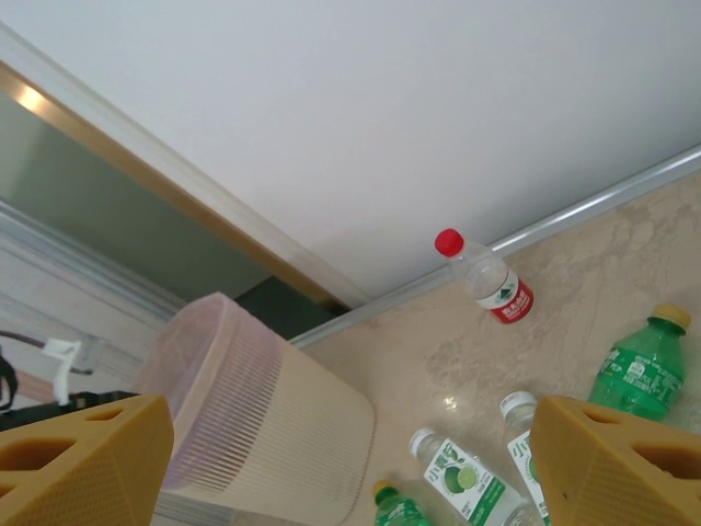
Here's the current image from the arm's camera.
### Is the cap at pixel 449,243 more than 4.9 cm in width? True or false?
False

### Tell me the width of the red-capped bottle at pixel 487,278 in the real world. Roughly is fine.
6 cm

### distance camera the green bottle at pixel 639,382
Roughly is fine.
38 cm

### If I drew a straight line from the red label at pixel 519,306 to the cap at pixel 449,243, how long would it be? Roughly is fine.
13 cm

